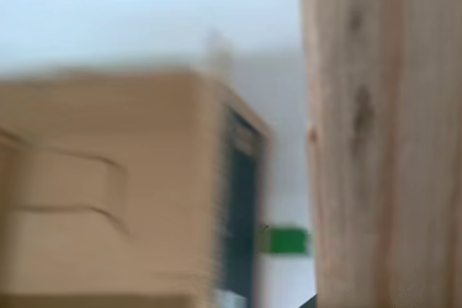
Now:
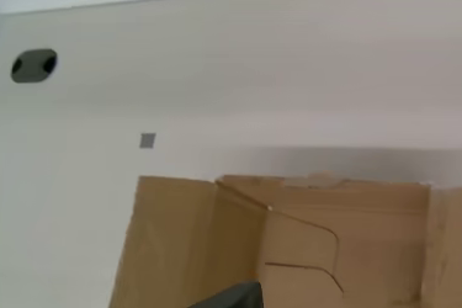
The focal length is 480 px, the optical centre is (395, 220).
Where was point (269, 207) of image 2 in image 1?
[23, 139]
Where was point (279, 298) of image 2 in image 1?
[40, 253]
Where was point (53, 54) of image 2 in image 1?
out of view
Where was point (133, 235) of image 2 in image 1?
out of view
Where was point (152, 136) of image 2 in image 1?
out of view
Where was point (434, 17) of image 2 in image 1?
out of view
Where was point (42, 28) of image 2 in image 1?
out of view
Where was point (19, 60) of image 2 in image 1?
out of view
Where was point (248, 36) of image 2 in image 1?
out of view
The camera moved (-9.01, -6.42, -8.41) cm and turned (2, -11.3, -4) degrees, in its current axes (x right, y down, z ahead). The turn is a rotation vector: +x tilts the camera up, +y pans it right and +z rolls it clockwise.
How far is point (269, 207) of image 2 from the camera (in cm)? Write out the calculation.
In image 1: (23, 139)
Lens distortion: too large to triangulate
Depth by eye ≈ 57.2 cm
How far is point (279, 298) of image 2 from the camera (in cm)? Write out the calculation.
In image 1: (40, 253)
Lens distortion: too large to triangulate
Depth by eye ≈ 54.3 cm
